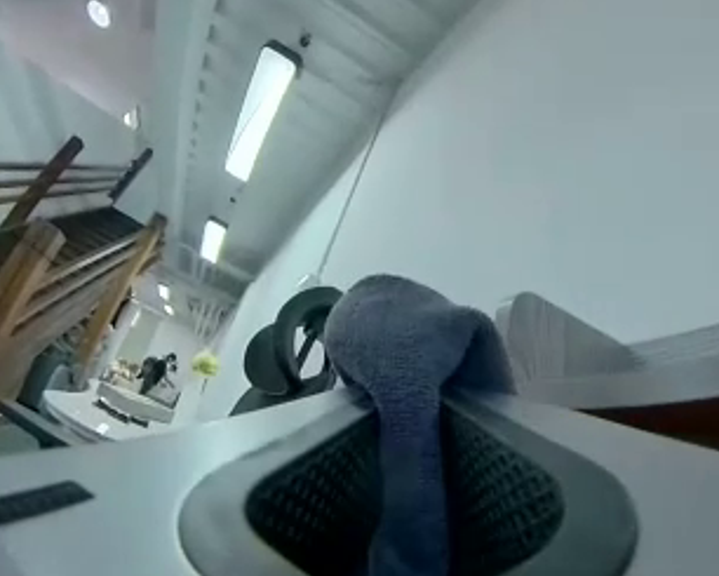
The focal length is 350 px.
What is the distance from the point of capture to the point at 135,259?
3587 millimetres

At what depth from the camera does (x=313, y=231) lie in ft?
5.985

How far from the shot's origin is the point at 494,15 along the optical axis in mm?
836

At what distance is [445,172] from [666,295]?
52.5 cm

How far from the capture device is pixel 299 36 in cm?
164.4

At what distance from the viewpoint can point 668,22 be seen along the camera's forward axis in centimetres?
24.5

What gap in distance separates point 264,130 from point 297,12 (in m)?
0.672

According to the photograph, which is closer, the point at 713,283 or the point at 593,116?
the point at 713,283

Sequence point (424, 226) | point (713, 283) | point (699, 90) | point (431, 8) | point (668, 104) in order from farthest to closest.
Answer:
point (431, 8) > point (424, 226) > point (668, 104) > point (699, 90) > point (713, 283)

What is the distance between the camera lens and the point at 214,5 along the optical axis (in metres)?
1.579

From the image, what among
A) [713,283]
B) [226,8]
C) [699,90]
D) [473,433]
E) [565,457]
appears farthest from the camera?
[226,8]

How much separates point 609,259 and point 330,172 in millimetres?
2269

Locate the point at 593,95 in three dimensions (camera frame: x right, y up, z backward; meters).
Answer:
(0.293, 0.236, -0.344)

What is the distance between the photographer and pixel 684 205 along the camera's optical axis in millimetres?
207

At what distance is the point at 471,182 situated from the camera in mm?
557

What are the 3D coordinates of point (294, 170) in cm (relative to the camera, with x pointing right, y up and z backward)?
(-52.2, 89.9, -268.7)

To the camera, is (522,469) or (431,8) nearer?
(522,469)

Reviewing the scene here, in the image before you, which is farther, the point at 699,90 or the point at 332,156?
the point at 332,156

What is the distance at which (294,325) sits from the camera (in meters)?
0.504

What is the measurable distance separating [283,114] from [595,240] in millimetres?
2332

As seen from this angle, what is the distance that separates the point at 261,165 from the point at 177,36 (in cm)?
122.2

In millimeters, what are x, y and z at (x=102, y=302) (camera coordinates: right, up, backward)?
(-2596, -229, -3347)

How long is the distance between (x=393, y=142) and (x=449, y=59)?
36.1 cm
